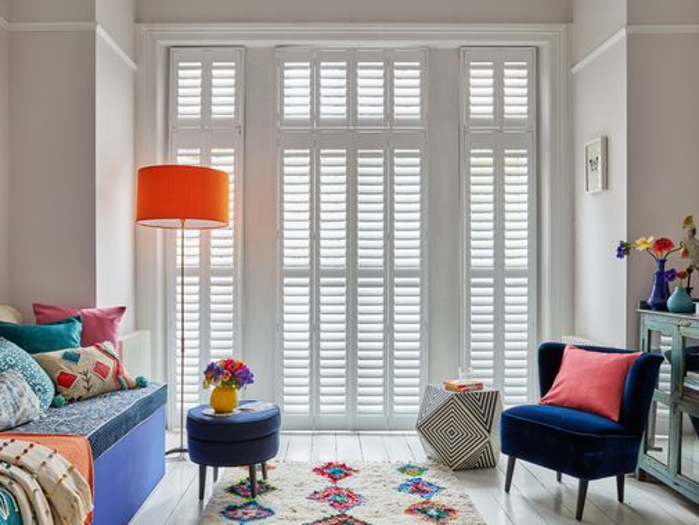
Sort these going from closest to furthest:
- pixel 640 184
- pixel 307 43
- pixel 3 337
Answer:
pixel 3 337
pixel 640 184
pixel 307 43

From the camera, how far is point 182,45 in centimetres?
404

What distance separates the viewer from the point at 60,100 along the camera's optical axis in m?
3.40

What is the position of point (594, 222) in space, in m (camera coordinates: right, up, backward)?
(1.59, 0.26, -3.76)

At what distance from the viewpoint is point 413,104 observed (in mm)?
4083

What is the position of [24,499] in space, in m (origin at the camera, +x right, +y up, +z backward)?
(-0.95, -0.69, -1.67)

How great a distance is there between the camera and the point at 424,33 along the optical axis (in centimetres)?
399

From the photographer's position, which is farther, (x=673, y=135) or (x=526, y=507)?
(x=673, y=135)

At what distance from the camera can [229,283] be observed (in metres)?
4.03

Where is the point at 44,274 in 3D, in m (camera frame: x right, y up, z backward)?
(-1.81, -0.07, -3.38)

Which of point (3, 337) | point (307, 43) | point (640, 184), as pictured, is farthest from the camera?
point (307, 43)

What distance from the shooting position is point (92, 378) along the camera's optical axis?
108 inches

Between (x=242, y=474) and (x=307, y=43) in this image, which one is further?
(x=307, y=43)

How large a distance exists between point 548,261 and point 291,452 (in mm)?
2174

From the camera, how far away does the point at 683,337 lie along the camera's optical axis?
2813 millimetres

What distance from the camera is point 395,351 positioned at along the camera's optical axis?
4.04 m

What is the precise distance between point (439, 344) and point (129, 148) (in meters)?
2.53

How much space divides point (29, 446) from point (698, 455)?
110 inches

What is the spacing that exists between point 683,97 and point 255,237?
281 centimetres

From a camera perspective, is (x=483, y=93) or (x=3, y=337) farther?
(x=483, y=93)

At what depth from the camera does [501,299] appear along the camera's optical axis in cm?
406

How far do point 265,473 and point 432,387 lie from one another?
1.11 m

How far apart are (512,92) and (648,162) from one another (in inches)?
43.7
